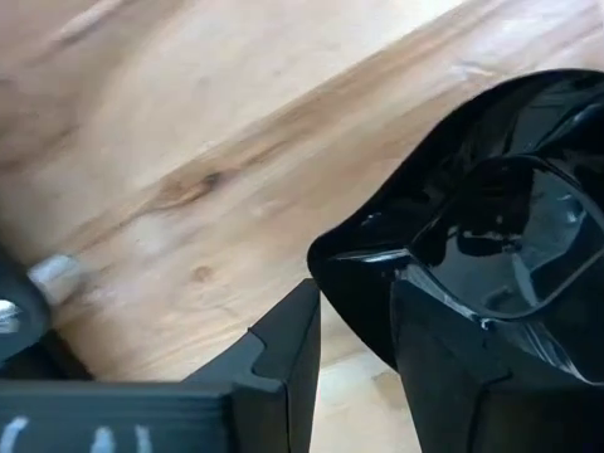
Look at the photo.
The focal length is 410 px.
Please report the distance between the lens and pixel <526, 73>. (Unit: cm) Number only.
10.0
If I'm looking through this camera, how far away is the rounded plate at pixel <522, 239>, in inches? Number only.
4.0
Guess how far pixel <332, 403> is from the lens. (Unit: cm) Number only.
13.8
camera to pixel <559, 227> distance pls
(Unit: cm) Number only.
9.9
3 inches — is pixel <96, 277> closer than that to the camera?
No
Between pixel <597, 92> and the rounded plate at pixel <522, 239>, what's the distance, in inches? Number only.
1.6
